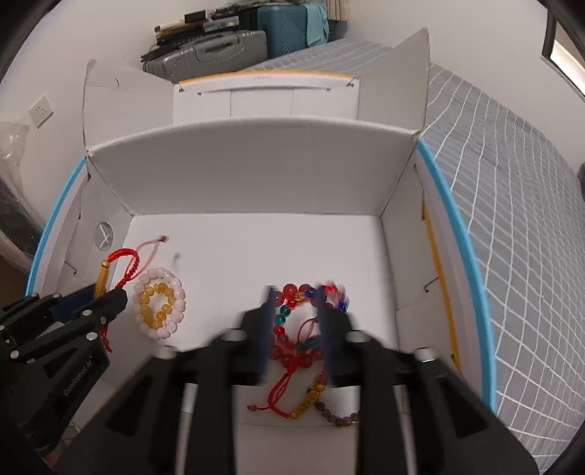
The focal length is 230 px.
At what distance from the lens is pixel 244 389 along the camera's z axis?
0.530 feet

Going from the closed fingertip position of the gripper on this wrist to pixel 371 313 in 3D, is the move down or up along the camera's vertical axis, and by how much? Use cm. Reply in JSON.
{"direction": "down", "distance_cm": 3.6}

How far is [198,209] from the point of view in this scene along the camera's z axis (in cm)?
24.6

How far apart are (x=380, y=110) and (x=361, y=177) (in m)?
0.126

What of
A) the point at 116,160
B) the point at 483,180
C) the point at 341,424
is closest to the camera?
the point at 341,424

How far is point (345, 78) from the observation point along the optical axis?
0.324m

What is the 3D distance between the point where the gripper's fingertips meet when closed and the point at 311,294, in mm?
75

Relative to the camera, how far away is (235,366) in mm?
67

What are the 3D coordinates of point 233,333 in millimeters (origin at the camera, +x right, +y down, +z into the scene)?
(-25, 37, 79)

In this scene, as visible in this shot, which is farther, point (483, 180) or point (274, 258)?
point (483, 180)

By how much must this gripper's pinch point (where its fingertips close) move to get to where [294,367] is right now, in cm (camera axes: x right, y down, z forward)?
(-0.5, 7.4, 4.0)

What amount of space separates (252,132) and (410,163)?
13.8cm

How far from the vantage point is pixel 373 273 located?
222mm

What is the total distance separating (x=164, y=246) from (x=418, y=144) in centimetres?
28.0

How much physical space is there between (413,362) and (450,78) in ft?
3.638

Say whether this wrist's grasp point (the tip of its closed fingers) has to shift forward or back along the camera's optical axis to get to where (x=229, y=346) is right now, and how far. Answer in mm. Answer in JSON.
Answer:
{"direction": "back", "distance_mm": 58}

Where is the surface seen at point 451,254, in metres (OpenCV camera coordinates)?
(0.098, 0.010, 0.121)

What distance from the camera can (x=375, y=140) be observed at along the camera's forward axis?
0.168 m

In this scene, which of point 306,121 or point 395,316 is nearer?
point 306,121

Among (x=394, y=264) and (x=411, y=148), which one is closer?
(x=411, y=148)

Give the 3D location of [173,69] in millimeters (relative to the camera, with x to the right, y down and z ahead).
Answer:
(-382, -515, 462)

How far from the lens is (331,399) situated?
0.159m

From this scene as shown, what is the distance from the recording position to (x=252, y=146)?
0.575ft

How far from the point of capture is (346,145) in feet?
0.571

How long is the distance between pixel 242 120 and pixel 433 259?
178mm

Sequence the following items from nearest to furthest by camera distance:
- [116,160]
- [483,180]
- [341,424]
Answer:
[341,424] < [116,160] < [483,180]

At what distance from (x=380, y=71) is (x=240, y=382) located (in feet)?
1.163
